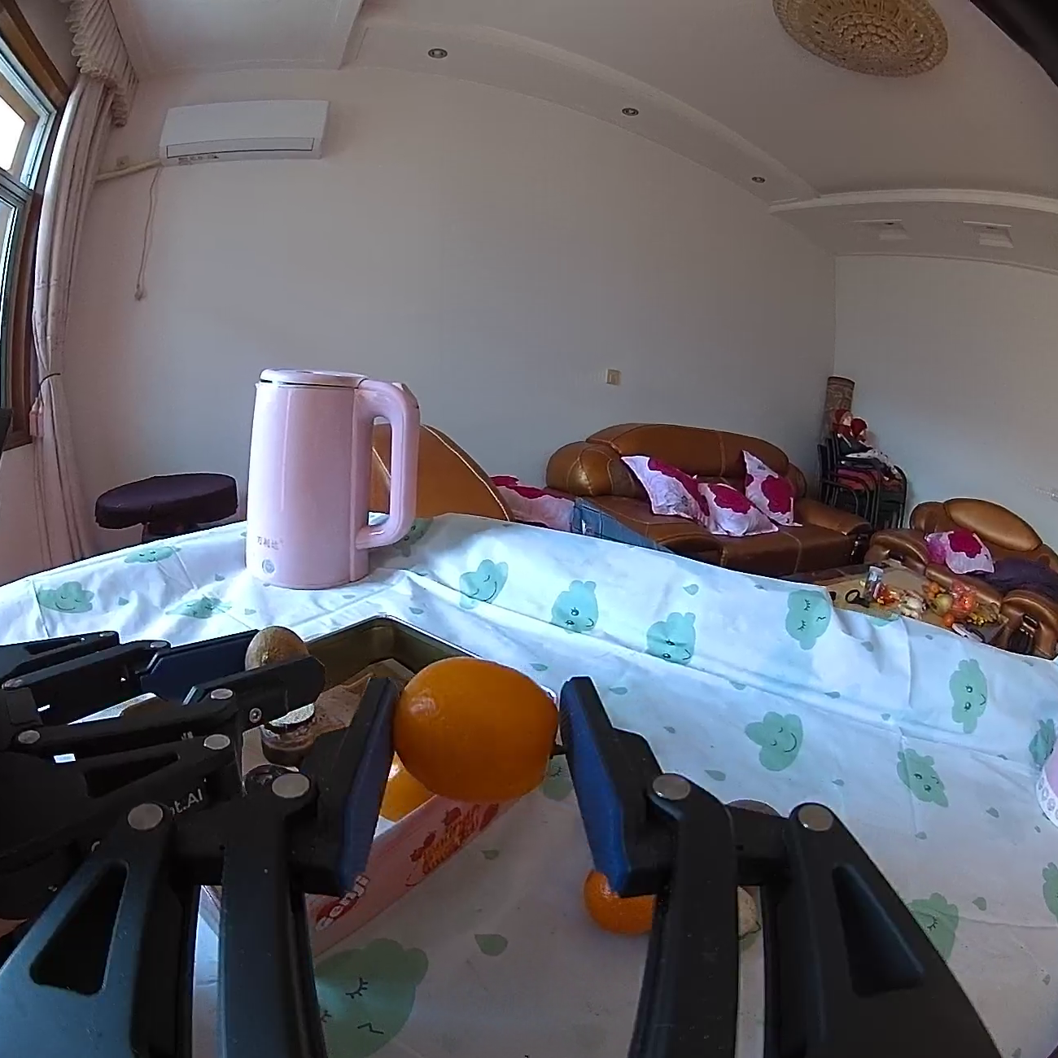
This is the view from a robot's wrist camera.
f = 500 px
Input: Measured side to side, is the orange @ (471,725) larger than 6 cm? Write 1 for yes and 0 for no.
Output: 0
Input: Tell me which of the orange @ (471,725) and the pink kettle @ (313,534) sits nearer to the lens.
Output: I'd say the orange.
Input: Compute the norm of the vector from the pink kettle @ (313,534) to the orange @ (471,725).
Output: ~41 cm
